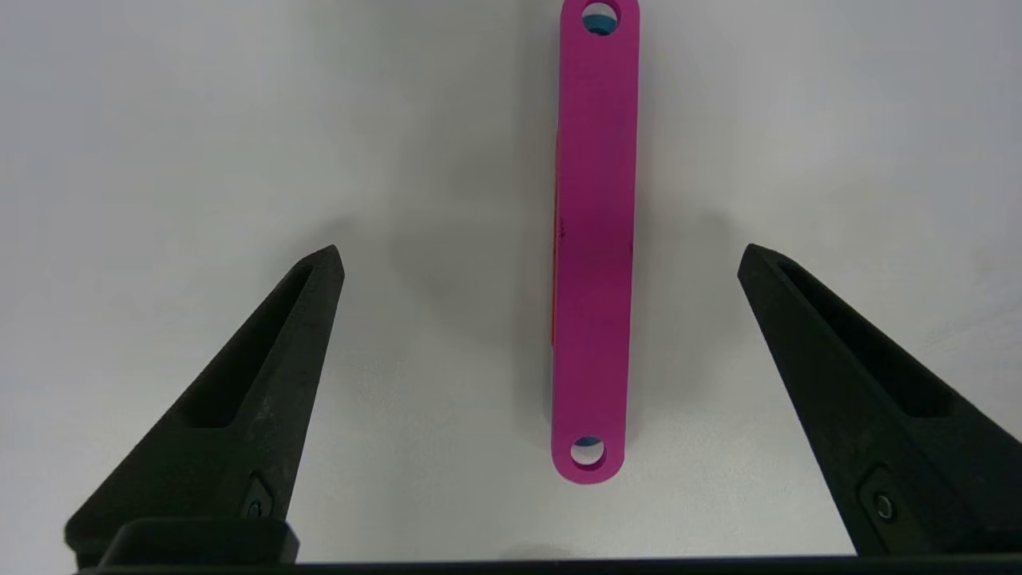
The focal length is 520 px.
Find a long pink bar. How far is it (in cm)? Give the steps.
Position in the image: (594, 220)
Opposite edges: (586, 483), (600, 36)
Size in the image = √((600 - 586)² + (483 - 36)²) = 447 px
Physical size ≈ 11.6 cm
Depth = focal length · physical size / size in the image = 520 · 11.6 / 447 = 13.5 cm
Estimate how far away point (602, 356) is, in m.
0.135
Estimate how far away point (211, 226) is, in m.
0.145
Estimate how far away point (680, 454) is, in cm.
15.1
